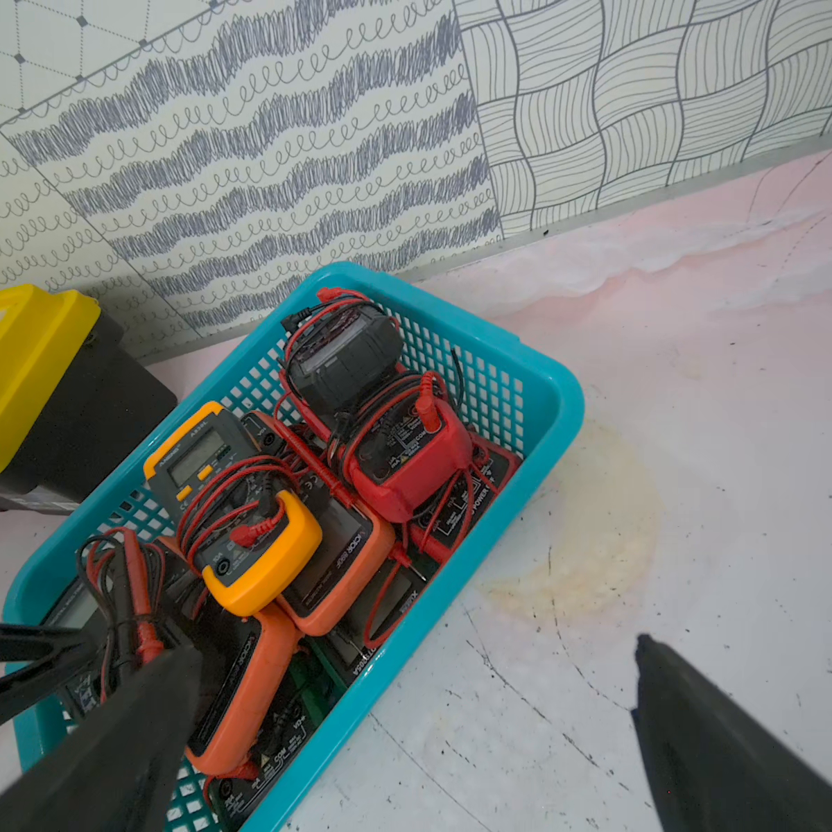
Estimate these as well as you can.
Laterally, the basket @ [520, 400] lies away from the gripper tips by 2.8 inches to the right.
The camera is separated from the basket by 11.8 inches.
